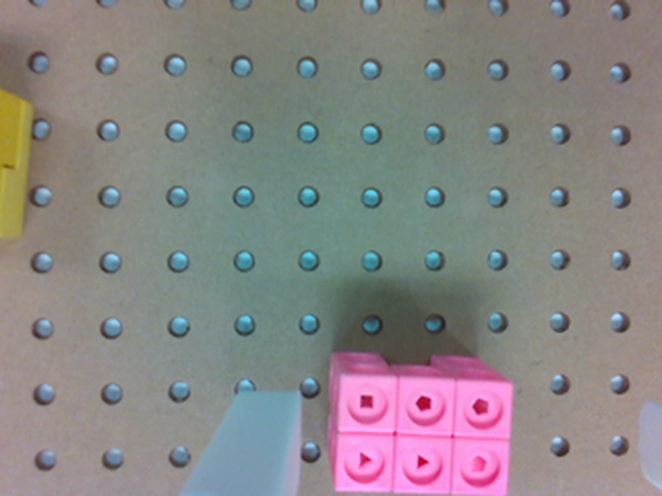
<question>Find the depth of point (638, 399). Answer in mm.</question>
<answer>Roughly 262 millimetres</answer>
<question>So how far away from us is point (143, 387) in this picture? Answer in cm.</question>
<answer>Roughly 24.6 centimetres</answer>
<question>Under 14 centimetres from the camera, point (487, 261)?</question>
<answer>No</answer>
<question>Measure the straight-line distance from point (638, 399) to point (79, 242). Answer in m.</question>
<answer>Roughly 0.231 metres</answer>
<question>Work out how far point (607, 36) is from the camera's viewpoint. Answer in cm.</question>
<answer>Roughly 25.8 centimetres</answer>
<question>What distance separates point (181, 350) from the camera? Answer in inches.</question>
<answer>Roughly 9.7 inches</answer>
